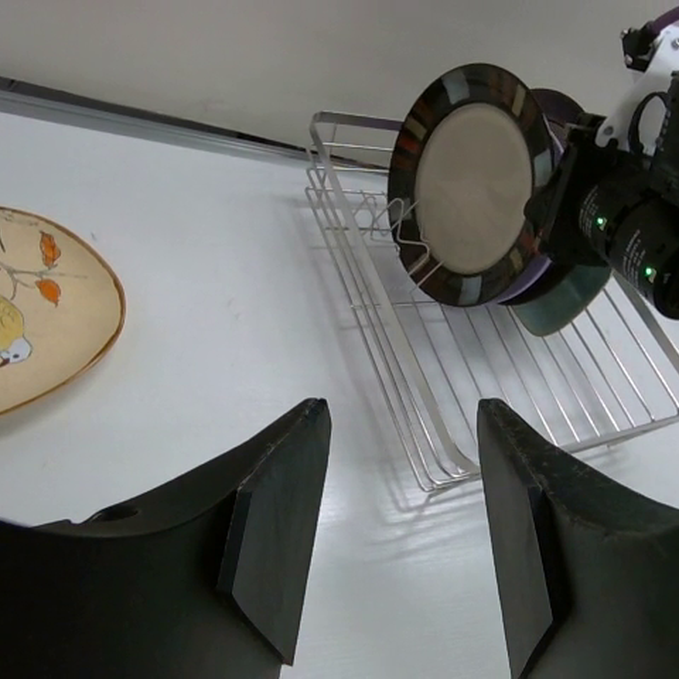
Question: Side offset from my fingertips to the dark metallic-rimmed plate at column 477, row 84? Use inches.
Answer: right 2.2 in

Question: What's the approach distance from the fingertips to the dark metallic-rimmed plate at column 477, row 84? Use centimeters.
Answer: 41.9 cm

